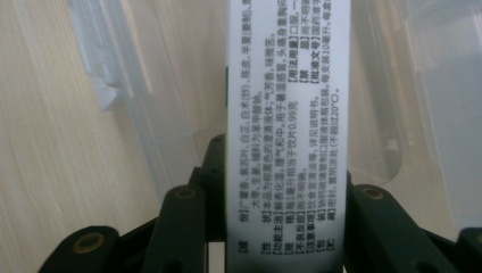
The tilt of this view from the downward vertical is 7 deg.
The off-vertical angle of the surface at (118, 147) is 90 deg.
